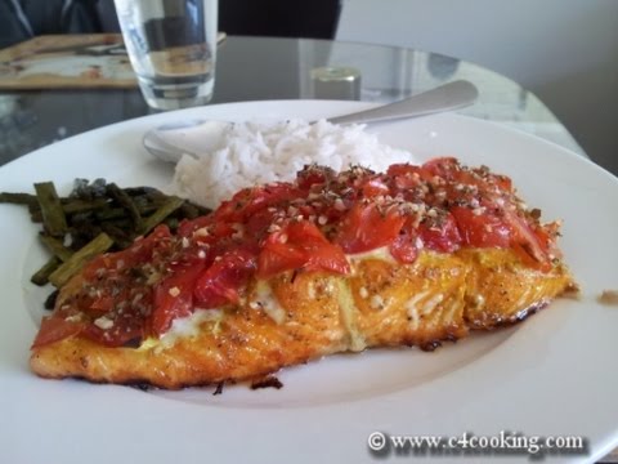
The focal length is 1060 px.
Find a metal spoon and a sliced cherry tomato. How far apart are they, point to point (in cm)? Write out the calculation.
Metal spoon: pixel (213, 129), depth ≈ 46.6 cm
Sliced cherry tomato: pixel (300, 251), depth ≈ 33.2 cm
Difference across the image ≈ 6.5 cm
Depth difference = 46.6 − 33.2 = 13.4 cm
Total distance = √(difference across the image² + depth difference²) = √(6.5² + 13.4²) = 14.9 cm
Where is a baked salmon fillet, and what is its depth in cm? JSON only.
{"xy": [309, 279], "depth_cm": 33.0}
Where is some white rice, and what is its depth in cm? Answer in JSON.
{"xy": [278, 156], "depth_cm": 44.0}
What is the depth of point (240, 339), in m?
0.329
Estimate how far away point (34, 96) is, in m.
0.526
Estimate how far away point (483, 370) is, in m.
0.323
